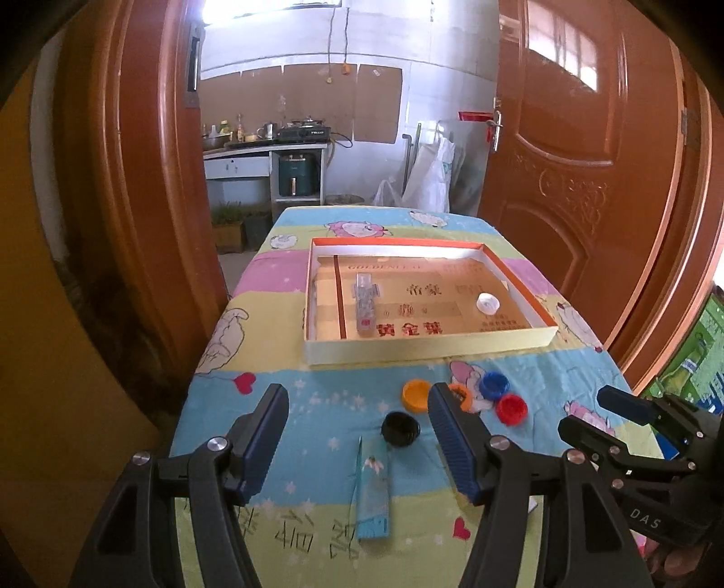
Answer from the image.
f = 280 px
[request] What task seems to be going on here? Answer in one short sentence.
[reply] A gripper seems to be picking up small items from the table and putting them in the shallow box.
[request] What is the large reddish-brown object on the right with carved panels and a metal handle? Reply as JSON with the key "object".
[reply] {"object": "door"}
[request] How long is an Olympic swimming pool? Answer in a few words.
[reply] 50 metres
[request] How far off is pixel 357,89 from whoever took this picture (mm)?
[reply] About 1566 millimeters.
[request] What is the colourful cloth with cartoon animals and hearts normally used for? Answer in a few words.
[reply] Covering and protecting a table
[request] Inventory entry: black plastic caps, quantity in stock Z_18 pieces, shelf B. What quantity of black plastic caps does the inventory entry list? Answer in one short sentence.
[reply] The entry lists Z_18 pieces in stock.
